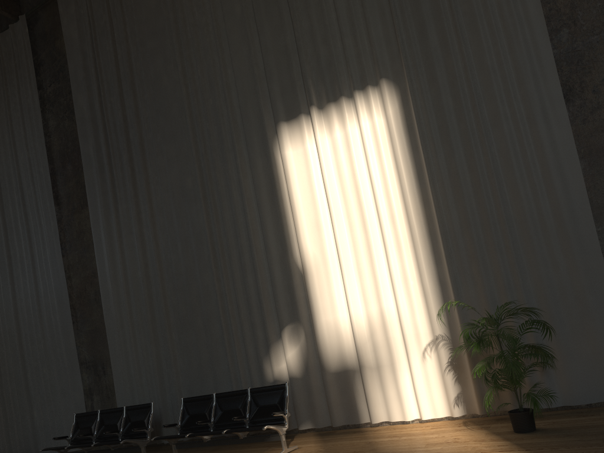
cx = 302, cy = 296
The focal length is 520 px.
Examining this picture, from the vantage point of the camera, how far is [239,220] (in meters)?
7.83

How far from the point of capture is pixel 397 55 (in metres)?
6.65

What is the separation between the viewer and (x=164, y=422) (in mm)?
8566

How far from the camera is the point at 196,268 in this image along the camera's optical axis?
8264mm

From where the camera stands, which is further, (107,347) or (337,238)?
(107,347)

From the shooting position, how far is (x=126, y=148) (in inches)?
351

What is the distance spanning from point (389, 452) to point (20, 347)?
8.27 metres

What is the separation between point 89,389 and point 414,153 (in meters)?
7.23

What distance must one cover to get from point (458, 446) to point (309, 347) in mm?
2683

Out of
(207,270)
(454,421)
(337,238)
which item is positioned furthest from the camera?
(207,270)

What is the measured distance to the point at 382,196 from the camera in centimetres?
674

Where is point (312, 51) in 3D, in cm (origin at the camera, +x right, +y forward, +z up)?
(14, 724, 343)

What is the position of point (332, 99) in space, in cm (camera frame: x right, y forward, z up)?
(41, 708, 268)

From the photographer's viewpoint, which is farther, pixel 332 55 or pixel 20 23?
pixel 20 23

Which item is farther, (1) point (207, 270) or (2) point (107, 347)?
(2) point (107, 347)

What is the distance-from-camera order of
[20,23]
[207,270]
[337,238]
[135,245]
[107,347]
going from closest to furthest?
1. [337,238]
2. [207,270]
3. [135,245]
4. [107,347]
5. [20,23]

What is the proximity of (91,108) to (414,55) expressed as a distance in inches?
236

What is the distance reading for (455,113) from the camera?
6302 mm

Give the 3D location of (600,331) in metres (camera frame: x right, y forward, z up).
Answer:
(3.22, 5.58, -0.37)

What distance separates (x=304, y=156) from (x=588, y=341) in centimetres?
429

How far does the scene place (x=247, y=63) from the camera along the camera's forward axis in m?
7.75

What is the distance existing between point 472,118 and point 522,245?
1643 mm

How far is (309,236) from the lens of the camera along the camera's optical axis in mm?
7278
